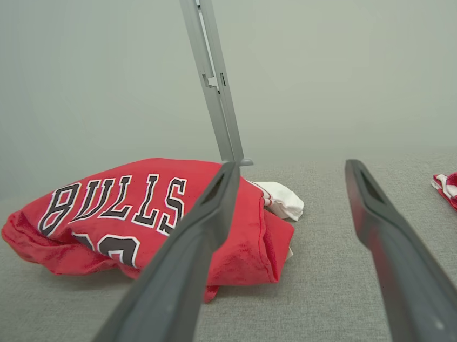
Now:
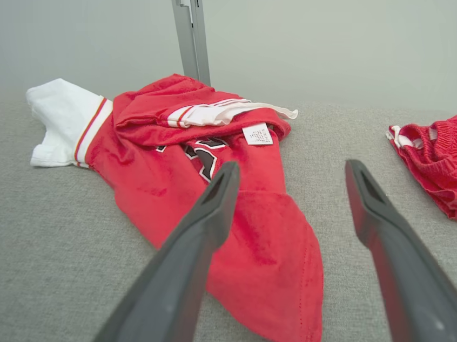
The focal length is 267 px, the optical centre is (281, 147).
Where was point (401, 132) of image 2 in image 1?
[448, 181]
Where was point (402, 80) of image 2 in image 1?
[428, 117]
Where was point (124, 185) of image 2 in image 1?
hidden
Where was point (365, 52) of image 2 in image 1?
[385, 98]
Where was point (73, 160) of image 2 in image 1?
hidden
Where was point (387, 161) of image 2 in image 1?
[441, 215]
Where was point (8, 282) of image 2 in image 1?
out of view
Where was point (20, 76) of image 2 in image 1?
[71, 168]
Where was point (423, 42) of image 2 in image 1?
[441, 79]
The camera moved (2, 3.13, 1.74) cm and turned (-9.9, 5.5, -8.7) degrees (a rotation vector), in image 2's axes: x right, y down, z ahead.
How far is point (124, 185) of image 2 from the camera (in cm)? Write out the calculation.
Same point in image 1: hidden, so can't triangulate
Estimated depth ≈ 23.5 cm
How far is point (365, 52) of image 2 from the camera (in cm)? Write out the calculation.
Same point in image 1: (385, 98)
Lens distortion: small
Corrected for the turn = (385, 98) rotated by (9.9, -5.5, 8.7) degrees = (370, 66)
Shift in y = 66 - 52 = 14 px
Pixels from centre = 66 - 147 = -81 px
Depth = (focal length · move down - pixels from centre · move ahead) / shift = (267 · 3.13 - (-81) · 1.74) / 14 = (835.71 - (-140.94)) / 14 = 976.65 / 14 = 69.8 cm
